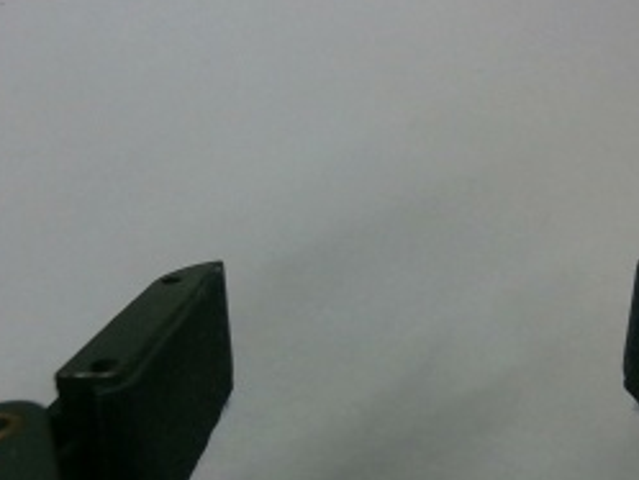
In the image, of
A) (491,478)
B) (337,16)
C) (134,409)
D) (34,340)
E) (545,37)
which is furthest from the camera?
(337,16)

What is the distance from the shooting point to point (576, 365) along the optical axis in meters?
0.133

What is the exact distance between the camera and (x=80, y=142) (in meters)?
0.206

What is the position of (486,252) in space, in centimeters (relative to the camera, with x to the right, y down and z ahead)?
(4.8, 0.4, 15.6)

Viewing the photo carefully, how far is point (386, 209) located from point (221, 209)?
0.169ft

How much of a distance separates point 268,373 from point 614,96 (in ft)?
0.491

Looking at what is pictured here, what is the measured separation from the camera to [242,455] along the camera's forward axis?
0.440 feet

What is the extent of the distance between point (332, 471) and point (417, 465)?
0.020 m

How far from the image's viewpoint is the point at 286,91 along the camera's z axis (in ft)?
0.684

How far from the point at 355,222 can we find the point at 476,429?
0.070m

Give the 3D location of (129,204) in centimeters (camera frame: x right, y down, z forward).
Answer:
(-6.0, -1.1, 18.6)

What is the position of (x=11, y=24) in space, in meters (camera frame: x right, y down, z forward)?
(-0.130, -0.092, 0.256)

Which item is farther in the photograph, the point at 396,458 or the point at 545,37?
the point at 545,37

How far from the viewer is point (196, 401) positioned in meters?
0.085

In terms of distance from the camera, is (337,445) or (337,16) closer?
(337,445)

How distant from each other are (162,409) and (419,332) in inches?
3.35

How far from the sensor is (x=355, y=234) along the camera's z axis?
0.548ft

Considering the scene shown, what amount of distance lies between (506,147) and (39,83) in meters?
0.178

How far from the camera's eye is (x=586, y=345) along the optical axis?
0.136 metres

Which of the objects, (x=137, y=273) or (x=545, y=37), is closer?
(x=137, y=273)

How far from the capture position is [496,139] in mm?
181

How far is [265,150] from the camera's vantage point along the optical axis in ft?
0.631

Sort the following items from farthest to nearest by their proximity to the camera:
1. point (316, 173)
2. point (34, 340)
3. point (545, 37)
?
point (545, 37), point (316, 173), point (34, 340)
